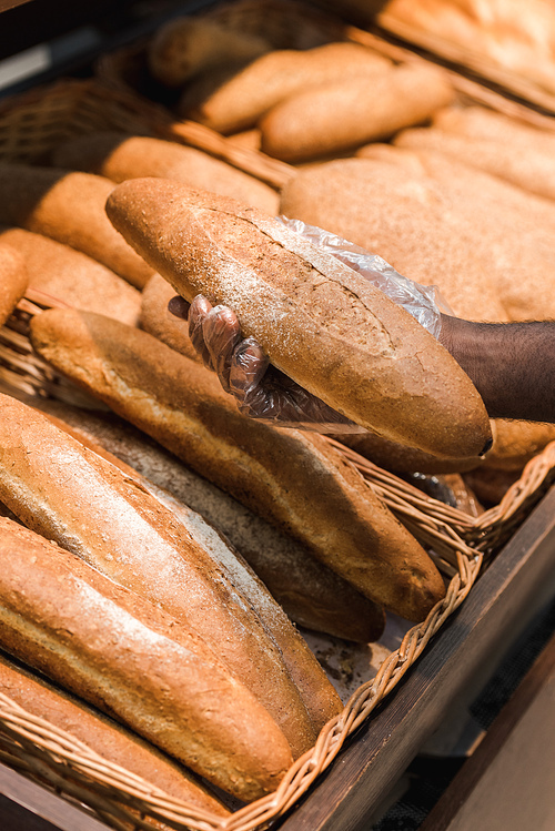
Q: I'd like the real length of the baguette located at x=244, y=456, please.
A: Roughly 14.5 inches.
Q: Between the transparent plastic glove located at x=258, y=367 and the baguette located at x=244, y=456, what's the distance?
A: Roughly 3.5 inches.
